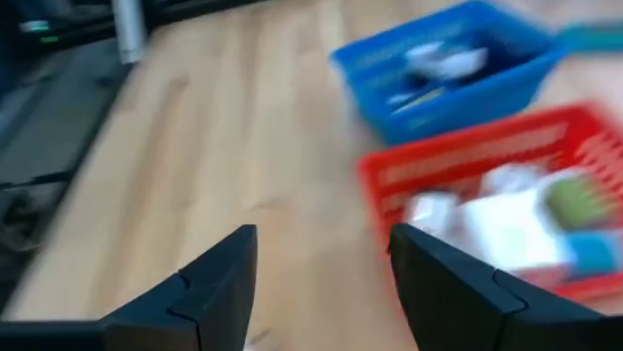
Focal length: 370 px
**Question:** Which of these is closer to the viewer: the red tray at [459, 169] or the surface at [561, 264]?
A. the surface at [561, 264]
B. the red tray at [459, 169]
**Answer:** A

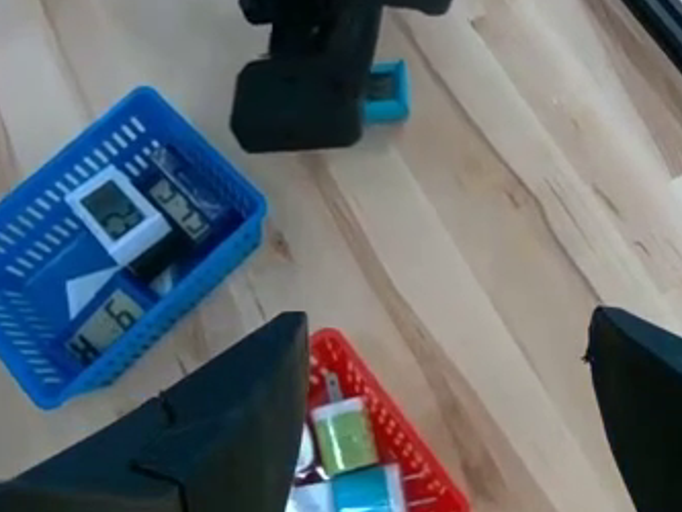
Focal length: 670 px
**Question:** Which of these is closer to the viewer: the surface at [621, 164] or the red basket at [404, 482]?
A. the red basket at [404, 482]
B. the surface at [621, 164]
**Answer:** A

